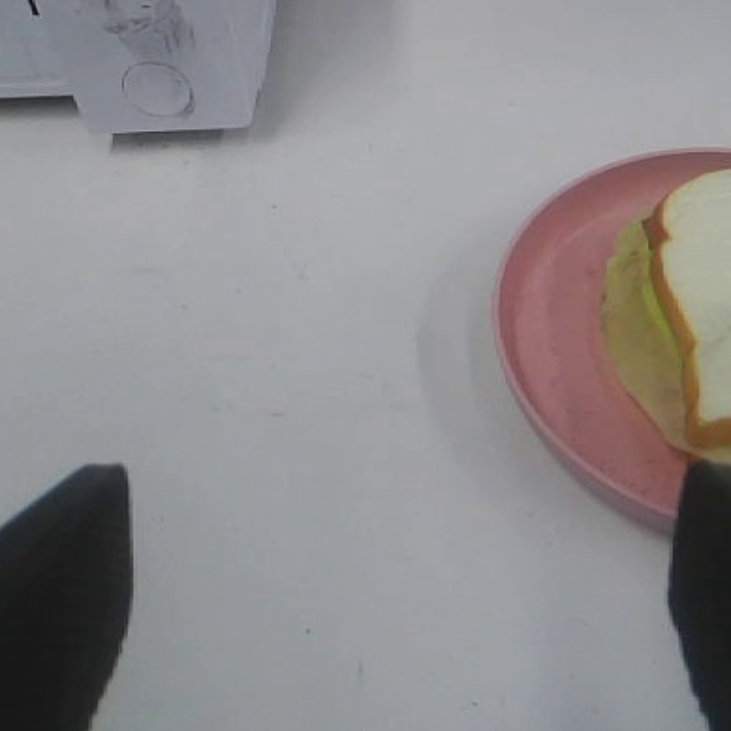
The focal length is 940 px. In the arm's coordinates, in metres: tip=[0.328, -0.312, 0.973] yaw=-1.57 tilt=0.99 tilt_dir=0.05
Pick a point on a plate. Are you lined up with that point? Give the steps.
Plate: at (568, 389)
Spot straight below the gripper: below the image
Gap right in the image ~ 0.062 m
Gap up in the image ~ 0.159 m
Image right, in the arm's axes = (cos(yaw), sin(yaw)) = (cos(-1.57), sin(-1.57)) = (0.001, -1.000)
Image up, in the arm's axes = (-sin(yaw), cos(yaw)) = (1.000, 0.001)
Move = gap right * image right + gap up * image up = 0.062 * (0.001, -1.000) + 0.159 * (1.000, 0.001) = (0.159, -0.062) m
Goal = tip + move = (0.328, -0.312) + (0.159, -0.062) = (0.487, -0.374) m
Distance to move = sqrt(0.159**2 + (-0.062)**2) = 0.171 m
Lined up (within 0.02 m)? 0.171 >= 0.02, so no
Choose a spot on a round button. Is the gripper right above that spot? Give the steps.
Round button: at (155, 87)
Spot straight below the gripper: below the image
Gap right in the image ~ -0.139 m
Gap up in the image ~ 0.333 m
Image right, in the arm's axes = (cos(yaw), sin(yaw)) = (cos(-1.57), sin(-1.57)) = (0.001, -1.000)
Image up, in the arm's axes = (-sin(yaw), cos(yaw)) = (1.000, 0.001)
Move = gap right * image right + gap up * image up = -0.139 * (0.001, -1.000) + 0.333 * (1.000, 0.001) = (0.333, 0.139) m
Goal = tip + move = (0.328, -0.312) + (0.333, 0.139) = (0.661, -0.173) m
Distance to move = sqrt(0.333**2 + 0.139**2) = 0.361 m
Lined up (within 0.02 m)? 0.361 >= 0.02, so no
